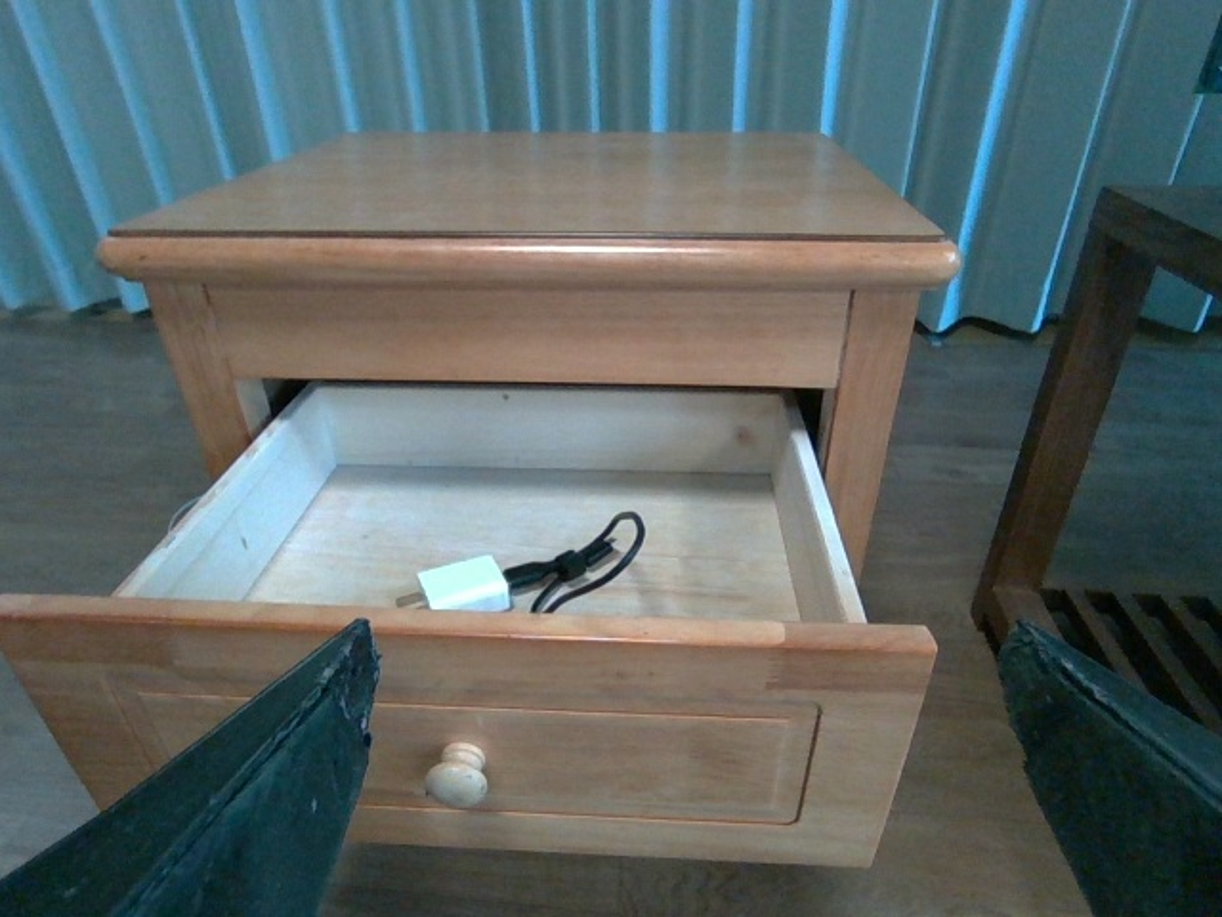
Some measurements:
1. Checking: how far is the round knob at (x=455, y=782) from the drawer at (x=715, y=707) in cm?
10.9
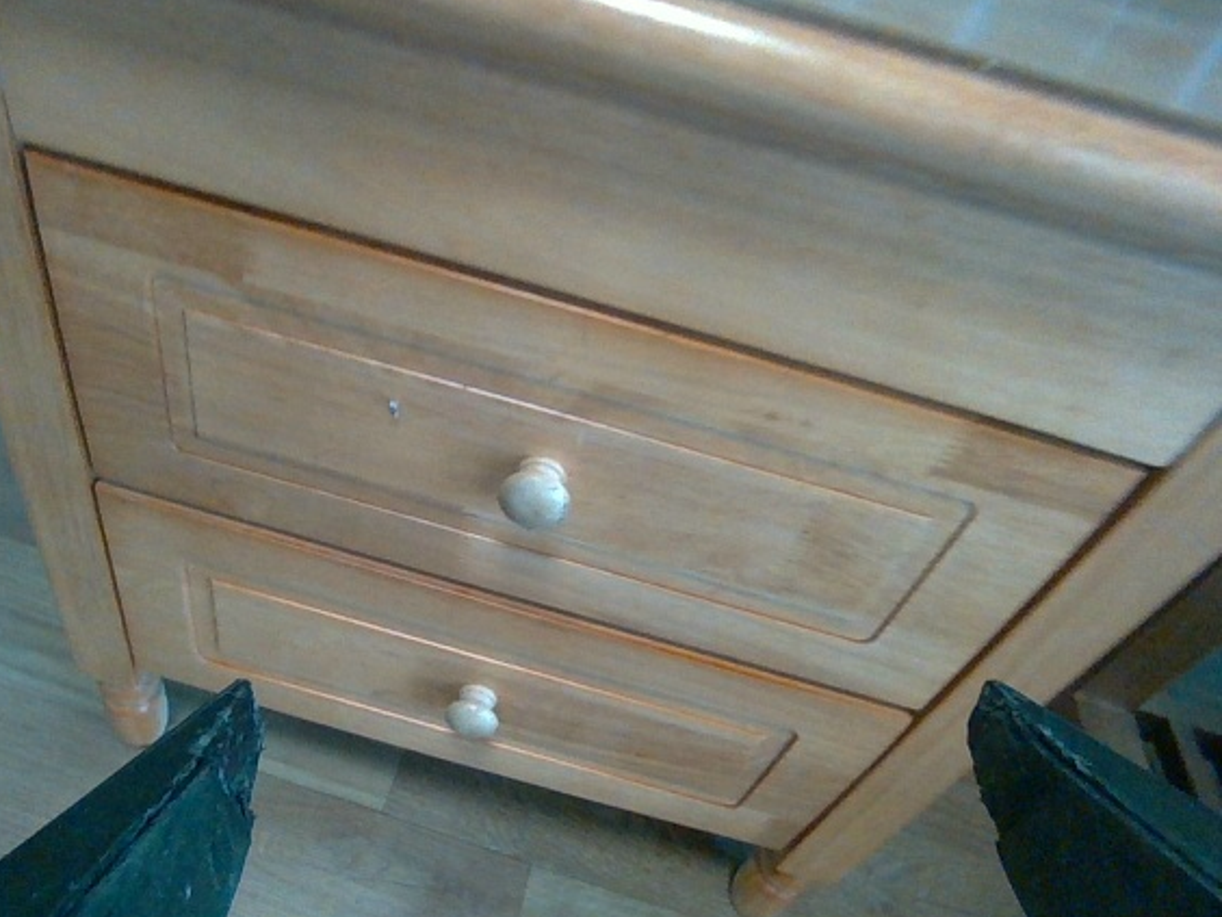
2. Checking: how far is the drawer at (x=358, y=644) from the round knob at (x=536, y=499) in cm?
15.7
